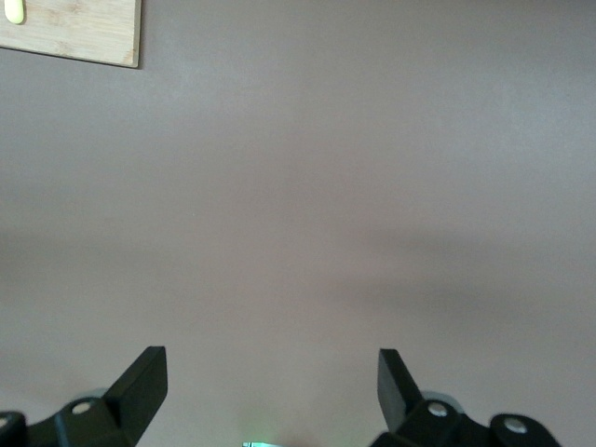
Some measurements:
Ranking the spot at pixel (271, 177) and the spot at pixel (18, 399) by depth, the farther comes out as the spot at pixel (18, 399).
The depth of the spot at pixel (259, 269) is 580 mm.
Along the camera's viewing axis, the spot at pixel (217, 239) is 570 mm out.
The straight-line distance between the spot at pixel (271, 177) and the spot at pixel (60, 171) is 326 mm.
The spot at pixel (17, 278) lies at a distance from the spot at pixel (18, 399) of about 239 mm.
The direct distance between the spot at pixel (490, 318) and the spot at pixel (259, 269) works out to 385 mm.
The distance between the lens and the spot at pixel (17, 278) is 595 mm.
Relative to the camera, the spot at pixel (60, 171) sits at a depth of 551 mm.
